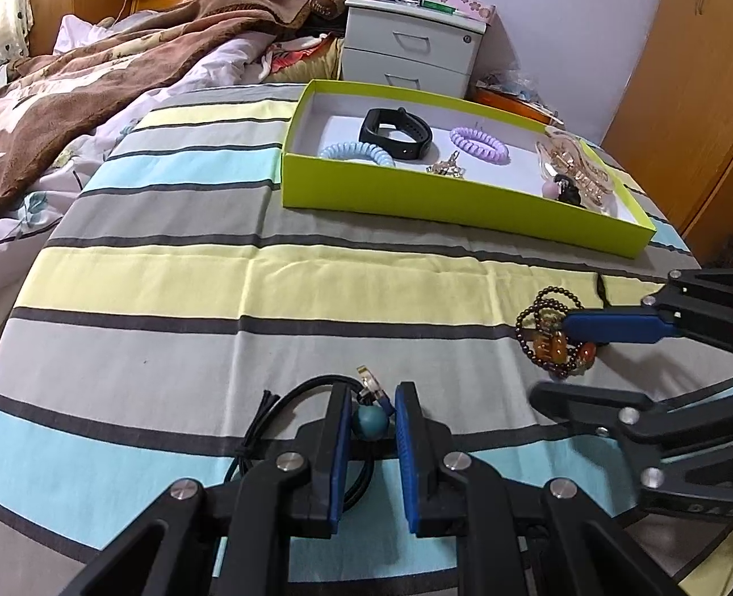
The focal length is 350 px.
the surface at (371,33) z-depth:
0.80 metres
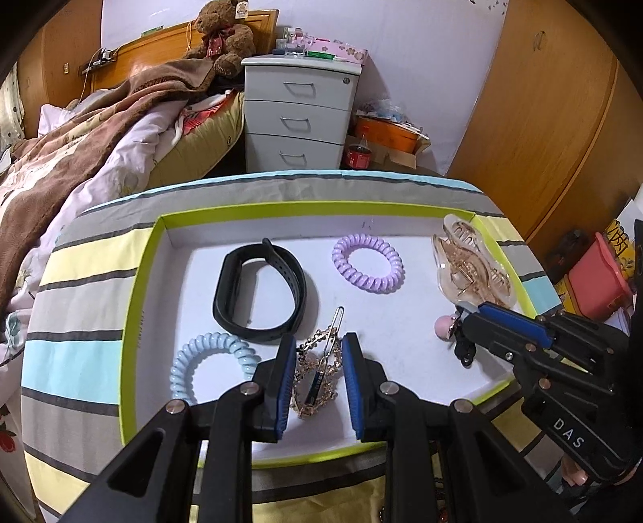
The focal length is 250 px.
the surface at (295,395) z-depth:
0.12 metres
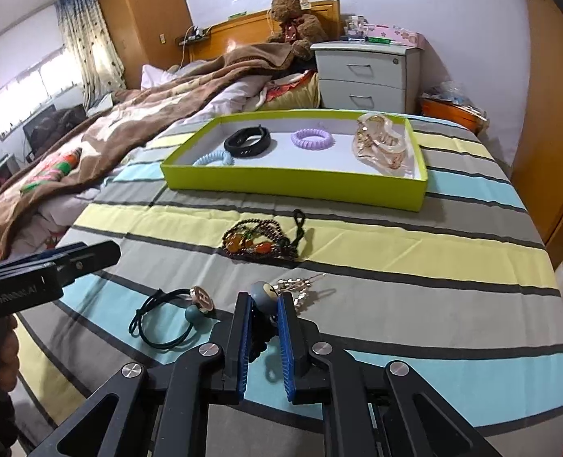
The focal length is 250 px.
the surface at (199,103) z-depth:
0.80 metres
